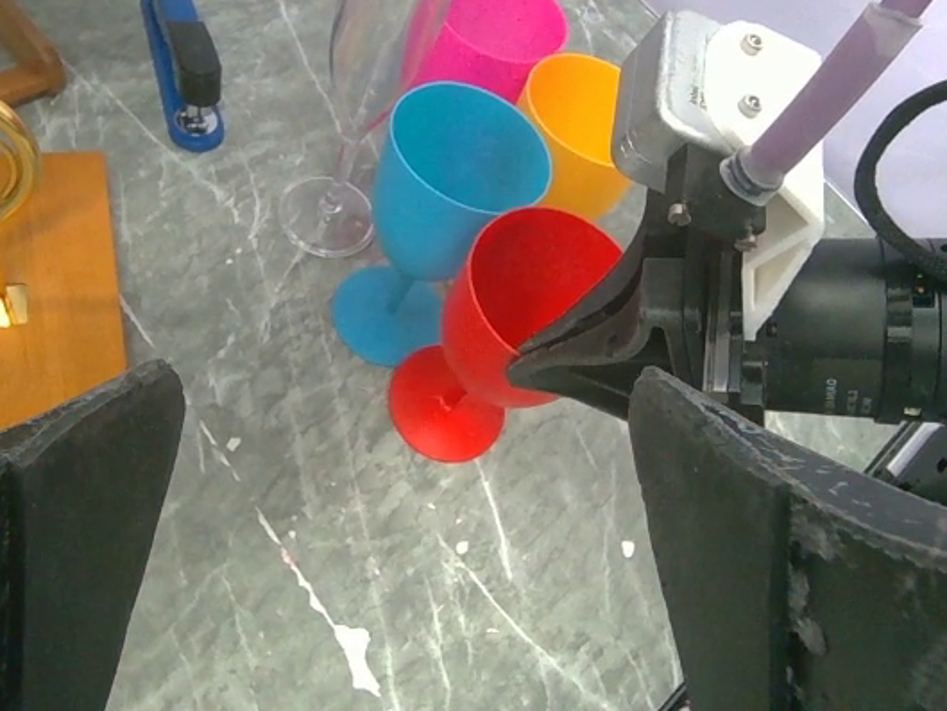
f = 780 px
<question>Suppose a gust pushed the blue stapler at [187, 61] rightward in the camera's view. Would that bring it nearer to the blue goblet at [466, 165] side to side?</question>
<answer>yes</answer>
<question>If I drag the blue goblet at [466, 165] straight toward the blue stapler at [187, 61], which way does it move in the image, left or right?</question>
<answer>left</answer>
